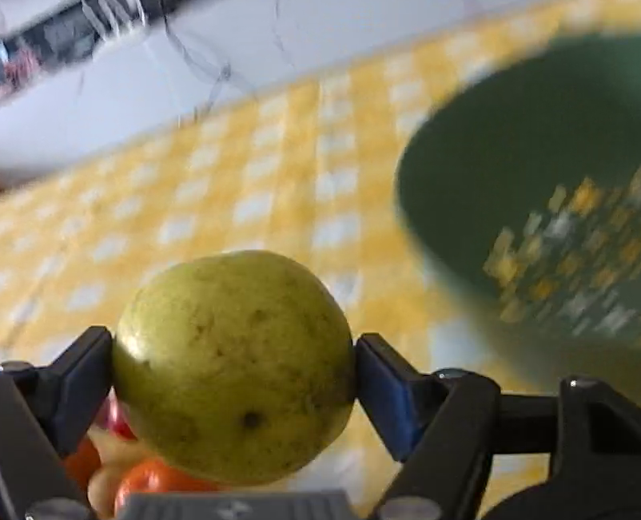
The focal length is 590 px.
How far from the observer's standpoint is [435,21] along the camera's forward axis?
5.398 feet

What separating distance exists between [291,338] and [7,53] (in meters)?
2.310

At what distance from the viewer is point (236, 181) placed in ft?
1.534

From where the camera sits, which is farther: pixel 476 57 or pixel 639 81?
pixel 476 57

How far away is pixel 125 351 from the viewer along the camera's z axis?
12.1 cm

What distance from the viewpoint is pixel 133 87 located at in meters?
1.770

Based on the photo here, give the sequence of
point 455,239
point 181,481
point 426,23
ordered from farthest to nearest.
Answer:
point 426,23
point 455,239
point 181,481

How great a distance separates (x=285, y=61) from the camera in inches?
67.98

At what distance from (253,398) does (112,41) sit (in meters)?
1.935

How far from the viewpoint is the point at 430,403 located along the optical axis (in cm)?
10.3

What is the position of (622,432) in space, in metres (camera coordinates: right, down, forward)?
(0.047, 0.027, 0.082)

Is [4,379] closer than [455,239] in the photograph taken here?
Yes

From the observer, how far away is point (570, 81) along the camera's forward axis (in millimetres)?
278

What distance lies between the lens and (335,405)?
125 mm

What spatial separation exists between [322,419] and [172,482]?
112mm

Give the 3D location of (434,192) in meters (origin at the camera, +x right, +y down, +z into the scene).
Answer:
(0.049, -0.028, 0.252)

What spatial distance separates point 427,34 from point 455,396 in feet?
5.713
